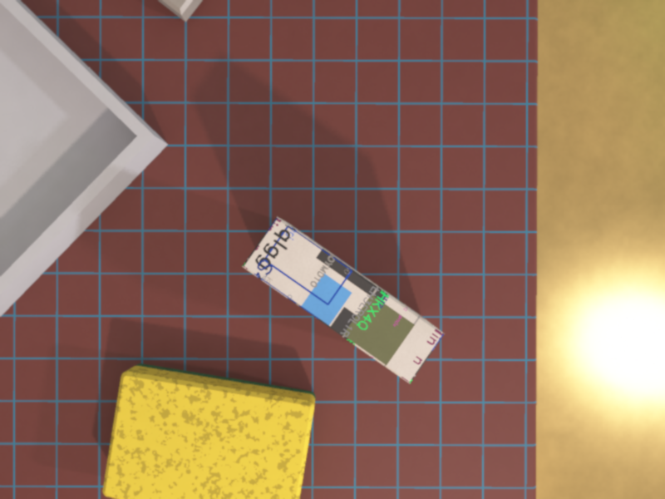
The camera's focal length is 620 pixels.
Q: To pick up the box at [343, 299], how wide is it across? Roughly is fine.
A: ~1 inch
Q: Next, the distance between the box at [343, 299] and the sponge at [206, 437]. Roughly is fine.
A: ~5 inches
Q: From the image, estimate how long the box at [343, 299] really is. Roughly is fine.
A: ~4 inches
